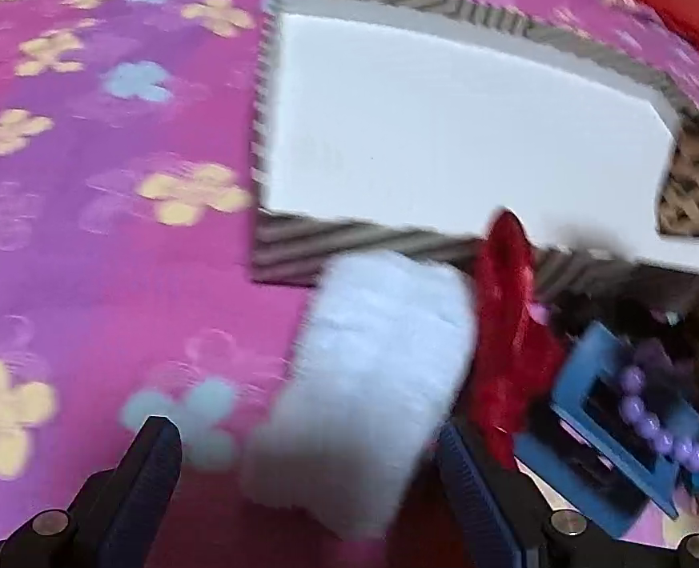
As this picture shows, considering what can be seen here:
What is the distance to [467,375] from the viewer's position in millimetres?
134

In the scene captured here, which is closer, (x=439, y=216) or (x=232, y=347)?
(x=232, y=347)

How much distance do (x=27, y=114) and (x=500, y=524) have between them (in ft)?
0.88

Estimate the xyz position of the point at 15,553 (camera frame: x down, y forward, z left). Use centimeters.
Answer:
(4.4, 5.7, 5.3)

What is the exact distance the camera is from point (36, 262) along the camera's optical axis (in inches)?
6.34

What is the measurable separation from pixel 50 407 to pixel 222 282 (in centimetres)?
7.5

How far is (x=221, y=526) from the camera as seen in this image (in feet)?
0.42

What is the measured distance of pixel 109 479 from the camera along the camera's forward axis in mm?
84

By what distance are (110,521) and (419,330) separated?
0.09m

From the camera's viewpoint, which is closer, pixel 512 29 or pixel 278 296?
pixel 278 296

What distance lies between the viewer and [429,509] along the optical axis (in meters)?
0.14

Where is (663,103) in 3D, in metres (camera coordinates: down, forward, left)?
(-0.156, 0.343, -0.274)

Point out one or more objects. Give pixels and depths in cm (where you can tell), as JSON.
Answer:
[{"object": "blue box", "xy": [590, 442]}, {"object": "red pouch", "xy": [510, 338], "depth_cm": 13.2}]

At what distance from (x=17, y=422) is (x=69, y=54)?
22.7cm

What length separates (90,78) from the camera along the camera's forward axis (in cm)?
23.0

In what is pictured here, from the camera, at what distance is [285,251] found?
159 millimetres

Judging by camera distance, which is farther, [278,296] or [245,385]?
[278,296]

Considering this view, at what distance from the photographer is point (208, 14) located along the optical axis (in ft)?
0.88
